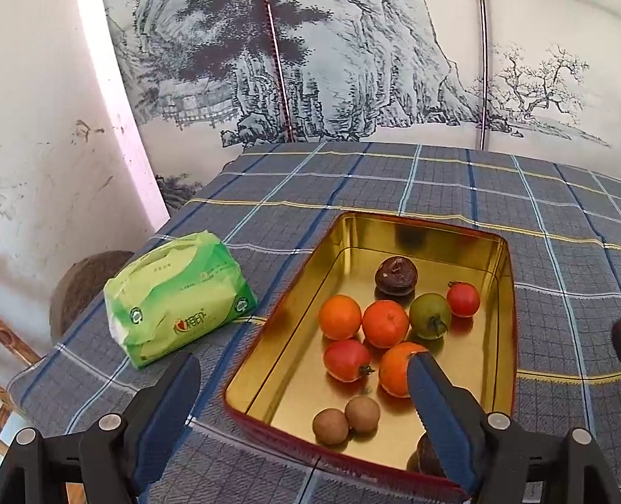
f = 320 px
Relative to the camera, point (404,293) sits at a depth of 290 millimeters.
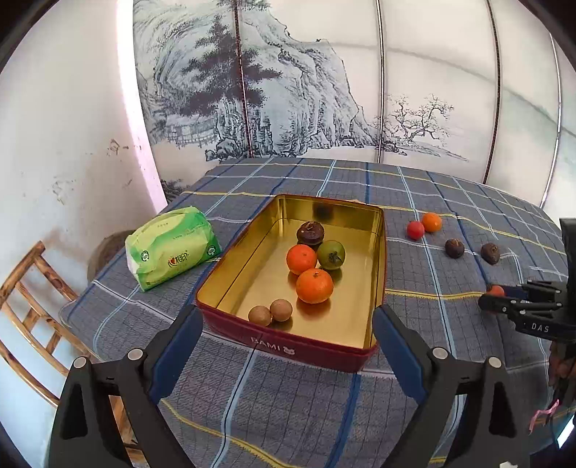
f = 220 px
Relative to the camera, point (379,268) sits at a depth of 263 millimeters.
